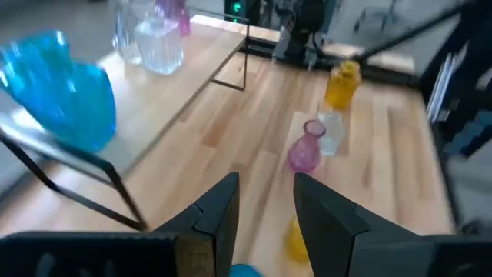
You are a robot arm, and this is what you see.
Checking alignment with the slim pink vase @ <303, 155>: does the arm go left or right?
right

What's the camera depth reading for the slim pink vase @ <303, 155>, in mm? Digits only.
442

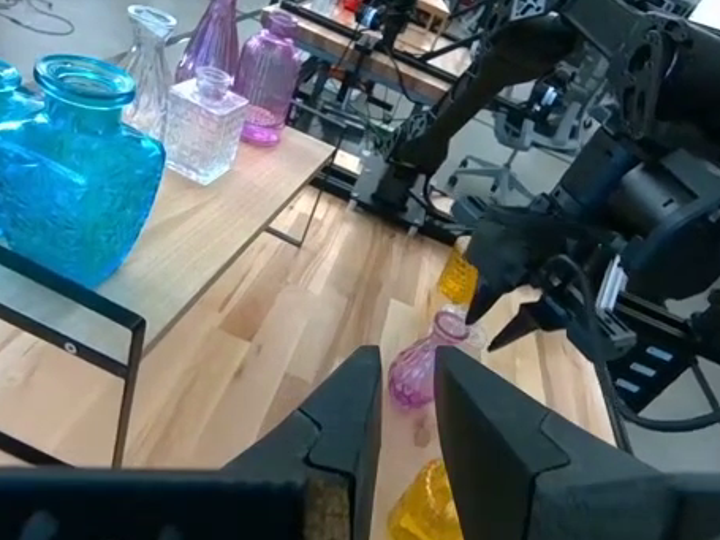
Checking alignment with the big teal vase @ <73, 165>: does the arm go left or right?
left

What's the camera depth reading for the big teal vase @ <73, 165>, in mm? Digits only.
256

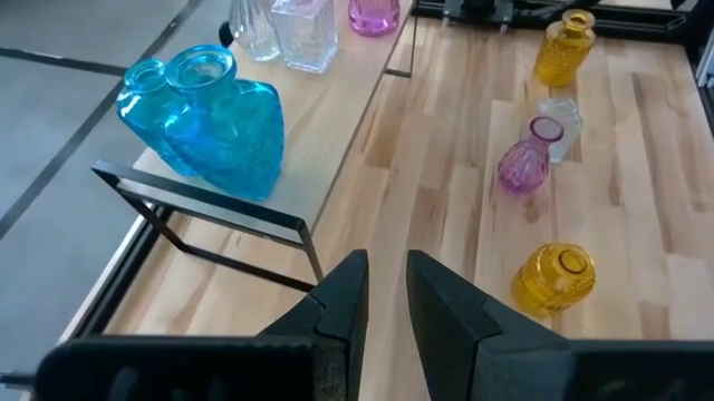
Checking alignment with the big teal vase @ <227, 127>: does the arm go left or right?
left

What's the camera depth reading for the tall pink vase @ <370, 23>, in mm? Digits only.
432

